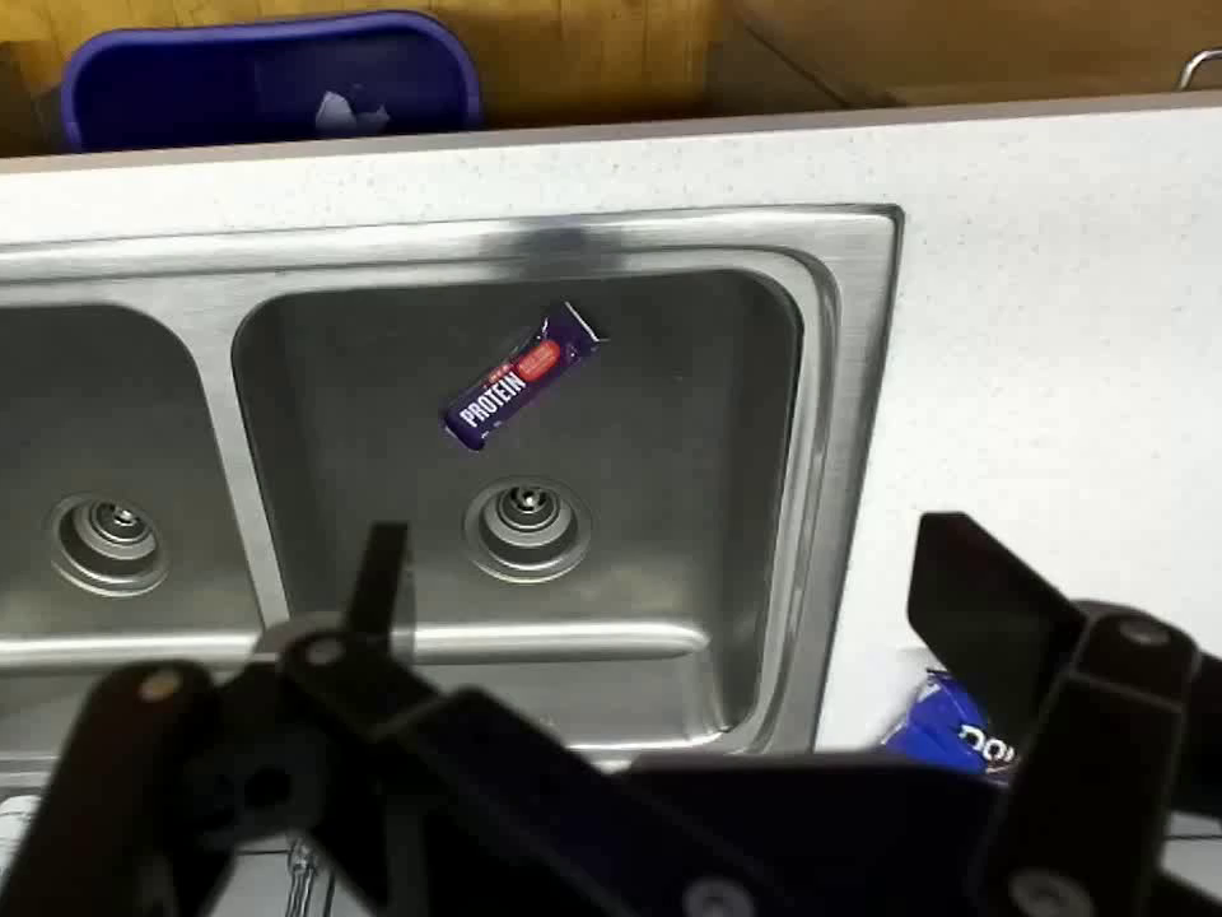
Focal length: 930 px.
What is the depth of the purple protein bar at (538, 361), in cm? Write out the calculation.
Physical size: about 14.2 cm
Edges: (457, 438), (584, 319)
Size in the image = sqrt((584 - 457)^2 + (438 - 319)^2) = 174 px
Distance from the camera = focal length * physical size / size in the image = 930 * 14.2 / 174 = 75.9 cm
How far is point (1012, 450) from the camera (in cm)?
60.4
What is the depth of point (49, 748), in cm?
82.0
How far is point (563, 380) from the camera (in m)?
0.730
